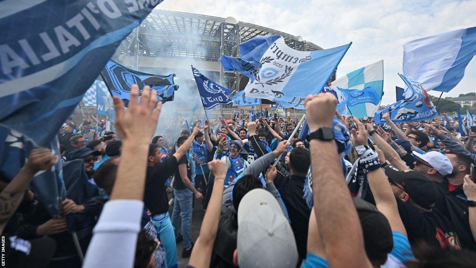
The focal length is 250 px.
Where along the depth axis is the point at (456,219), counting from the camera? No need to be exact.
About 48 inches.
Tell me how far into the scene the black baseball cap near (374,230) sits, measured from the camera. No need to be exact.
About 31 inches.
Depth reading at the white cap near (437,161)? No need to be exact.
About 61 inches.
